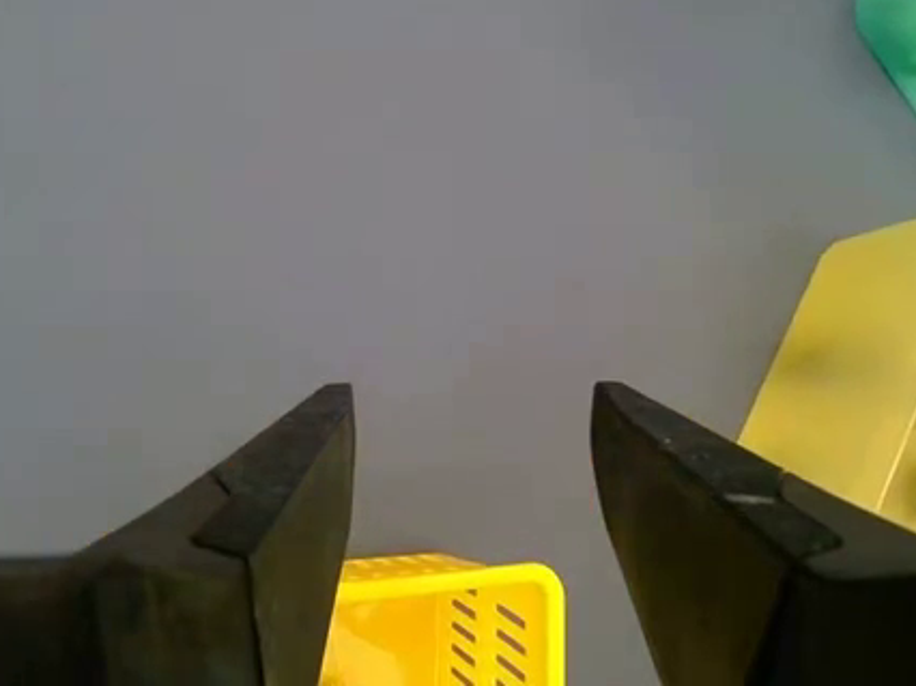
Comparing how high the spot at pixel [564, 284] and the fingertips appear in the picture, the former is higher.
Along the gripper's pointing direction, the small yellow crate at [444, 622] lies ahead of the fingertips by 8 cm.
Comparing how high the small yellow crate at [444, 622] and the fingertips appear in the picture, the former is lower.
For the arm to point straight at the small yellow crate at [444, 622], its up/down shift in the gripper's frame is 12 cm down.
